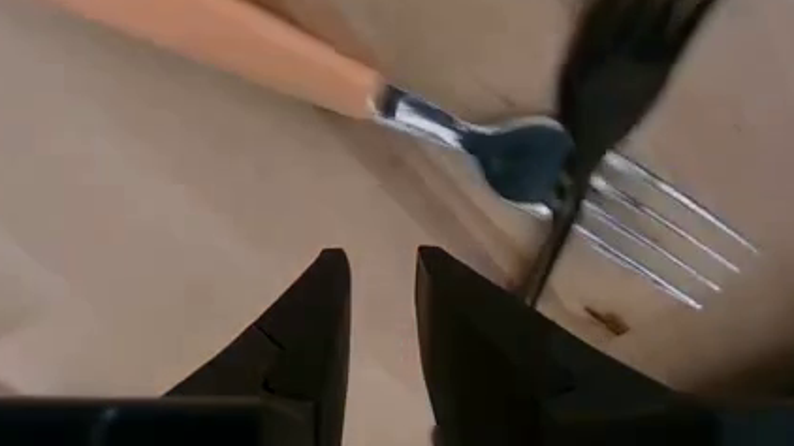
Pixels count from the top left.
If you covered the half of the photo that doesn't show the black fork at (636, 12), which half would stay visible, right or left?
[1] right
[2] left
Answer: 1
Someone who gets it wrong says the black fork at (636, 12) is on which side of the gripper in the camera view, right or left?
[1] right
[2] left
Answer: 2
